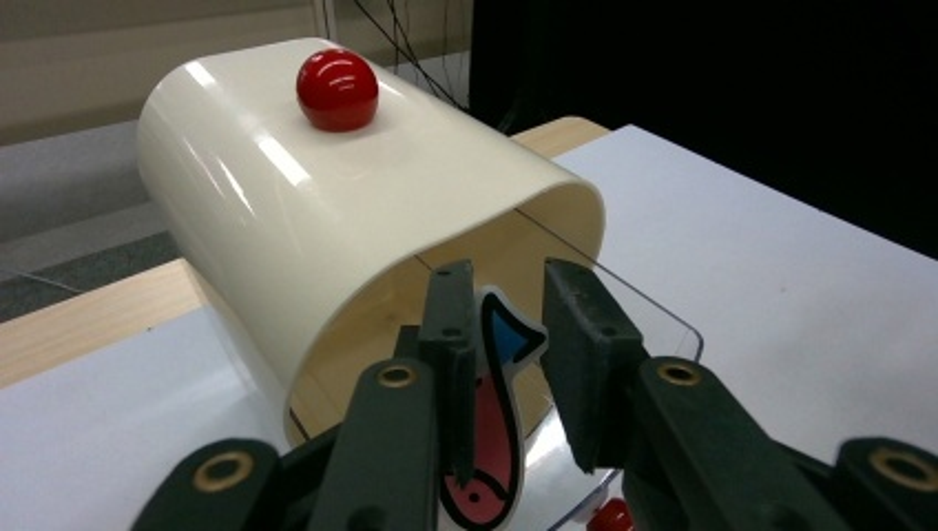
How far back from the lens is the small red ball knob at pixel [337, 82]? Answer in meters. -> ~0.147 meters
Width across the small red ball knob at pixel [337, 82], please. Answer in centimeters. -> ~2.4 centimeters
